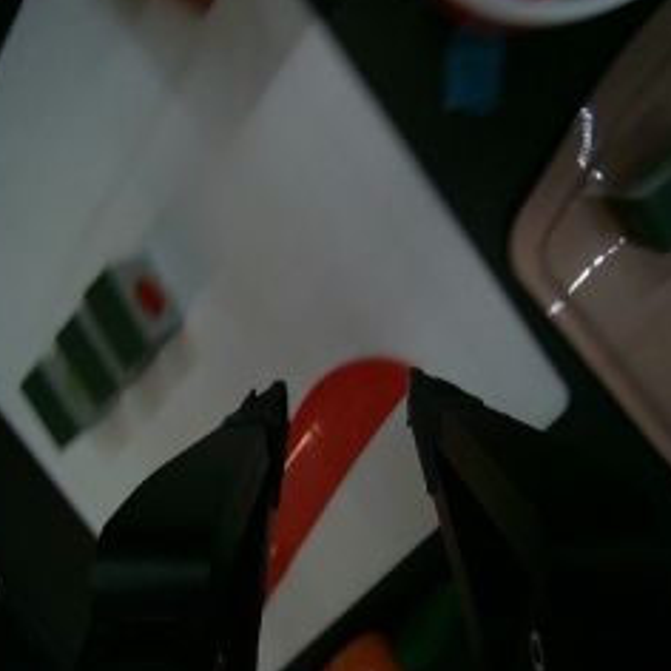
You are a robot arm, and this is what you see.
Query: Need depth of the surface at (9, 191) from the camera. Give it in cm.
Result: 26cm.
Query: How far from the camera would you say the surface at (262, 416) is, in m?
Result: 0.11m.
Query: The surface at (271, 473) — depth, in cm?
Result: 12cm.
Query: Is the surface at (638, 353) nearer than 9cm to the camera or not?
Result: Nope.
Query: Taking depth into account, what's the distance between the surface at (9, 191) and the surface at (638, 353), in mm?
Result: 358mm.
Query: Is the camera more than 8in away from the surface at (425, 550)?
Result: Yep.
